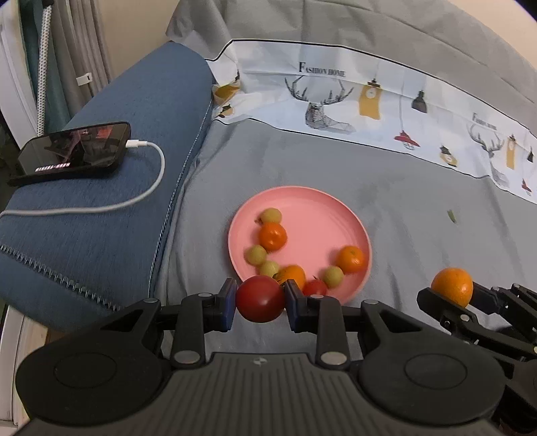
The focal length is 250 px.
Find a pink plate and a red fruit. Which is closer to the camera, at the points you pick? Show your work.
Pink plate: at (319, 224), depth ~ 37.3 cm
Red fruit: at (260, 300), depth ~ 12.4 cm
Compare the depths: 12.4 < 37.3
Closer to the camera: red fruit
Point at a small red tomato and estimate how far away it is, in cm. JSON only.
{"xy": [314, 286], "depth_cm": 29.4}
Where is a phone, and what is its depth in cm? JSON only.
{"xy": [92, 150], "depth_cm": 20.6}
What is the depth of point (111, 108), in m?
0.276
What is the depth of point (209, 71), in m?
0.472
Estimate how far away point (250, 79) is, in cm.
57.2
